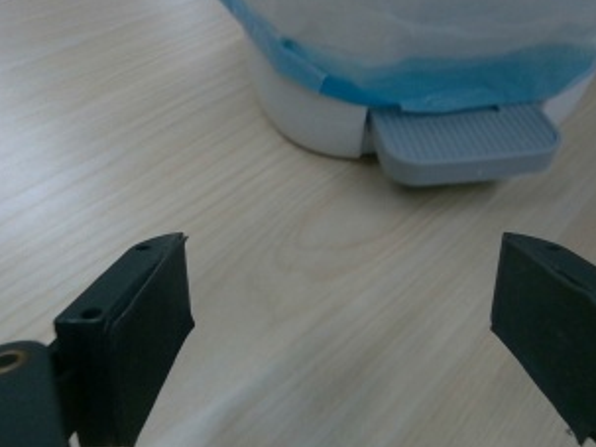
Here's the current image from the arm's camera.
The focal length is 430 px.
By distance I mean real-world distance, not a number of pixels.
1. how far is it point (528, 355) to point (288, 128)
15.1 centimetres.
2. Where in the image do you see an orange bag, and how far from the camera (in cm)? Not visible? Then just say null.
null
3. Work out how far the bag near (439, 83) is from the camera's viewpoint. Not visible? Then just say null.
17.3 centimetres.
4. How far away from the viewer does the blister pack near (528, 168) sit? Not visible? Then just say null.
null
